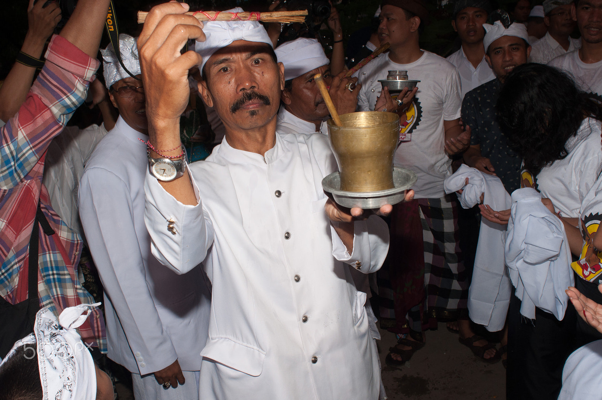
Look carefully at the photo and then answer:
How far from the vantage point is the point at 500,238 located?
11.9 feet

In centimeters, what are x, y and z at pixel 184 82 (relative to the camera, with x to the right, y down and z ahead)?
(-36, -36, 134)

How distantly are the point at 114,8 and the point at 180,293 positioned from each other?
1.56m

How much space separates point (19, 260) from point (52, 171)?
1.52 metres

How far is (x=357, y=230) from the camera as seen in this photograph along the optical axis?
1733 millimetres

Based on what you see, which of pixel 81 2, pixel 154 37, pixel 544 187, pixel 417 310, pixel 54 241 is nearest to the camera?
pixel 154 37

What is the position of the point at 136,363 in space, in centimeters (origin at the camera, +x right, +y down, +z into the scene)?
(-96, 95, 256)

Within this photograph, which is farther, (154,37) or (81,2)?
(81,2)

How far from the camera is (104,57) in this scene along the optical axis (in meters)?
2.81

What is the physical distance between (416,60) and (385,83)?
0.81 meters

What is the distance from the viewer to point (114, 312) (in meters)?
2.62

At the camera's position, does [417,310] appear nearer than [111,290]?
No

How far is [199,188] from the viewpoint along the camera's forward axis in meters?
1.90

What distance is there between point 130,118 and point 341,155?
67.4 inches

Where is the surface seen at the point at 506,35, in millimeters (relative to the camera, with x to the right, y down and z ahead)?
(1856, -1483, 3973)

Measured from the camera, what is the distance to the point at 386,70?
4.49 metres

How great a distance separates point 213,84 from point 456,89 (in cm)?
303

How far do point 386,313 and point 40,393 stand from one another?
11.8ft

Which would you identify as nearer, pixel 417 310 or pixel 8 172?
pixel 8 172

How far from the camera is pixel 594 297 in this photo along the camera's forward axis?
8.01 feet

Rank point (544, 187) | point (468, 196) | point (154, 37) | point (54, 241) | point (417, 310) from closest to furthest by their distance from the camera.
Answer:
1. point (154, 37)
2. point (54, 241)
3. point (544, 187)
4. point (468, 196)
5. point (417, 310)

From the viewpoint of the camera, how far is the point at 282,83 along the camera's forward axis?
2291 mm

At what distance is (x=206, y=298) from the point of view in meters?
2.81
